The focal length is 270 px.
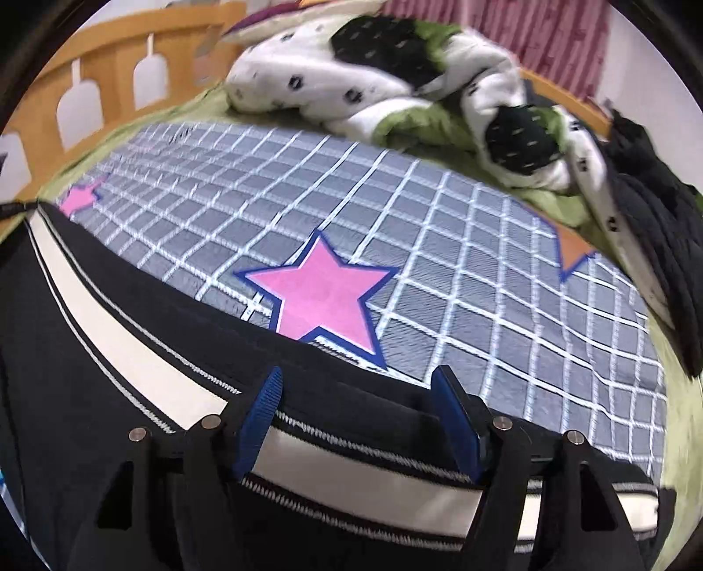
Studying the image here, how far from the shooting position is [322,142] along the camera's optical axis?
1.069 feet

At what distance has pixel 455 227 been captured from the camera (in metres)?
0.257

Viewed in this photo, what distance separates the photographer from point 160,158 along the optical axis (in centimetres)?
31.0

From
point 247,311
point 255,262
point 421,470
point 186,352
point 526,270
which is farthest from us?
point 526,270

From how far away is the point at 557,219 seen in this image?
350mm

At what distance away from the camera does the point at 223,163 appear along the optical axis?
296 mm

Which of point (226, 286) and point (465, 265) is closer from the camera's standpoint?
point (226, 286)

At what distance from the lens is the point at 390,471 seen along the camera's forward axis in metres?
0.117

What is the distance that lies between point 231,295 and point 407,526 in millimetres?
186

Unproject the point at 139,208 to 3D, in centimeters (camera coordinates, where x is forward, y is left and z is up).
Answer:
(23.5, 26.0, 10.9)

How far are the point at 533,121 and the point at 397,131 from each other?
206mm

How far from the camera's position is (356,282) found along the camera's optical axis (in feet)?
0.673

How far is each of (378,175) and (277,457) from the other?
29.3cm

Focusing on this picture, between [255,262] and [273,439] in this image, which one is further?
[255,262]

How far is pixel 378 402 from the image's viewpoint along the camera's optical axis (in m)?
0.138

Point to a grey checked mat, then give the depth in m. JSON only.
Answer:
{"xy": [439, 246], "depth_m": 0.239}

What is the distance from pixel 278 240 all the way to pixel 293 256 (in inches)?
0.96

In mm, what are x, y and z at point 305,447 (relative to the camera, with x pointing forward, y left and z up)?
(120, 25, -74)
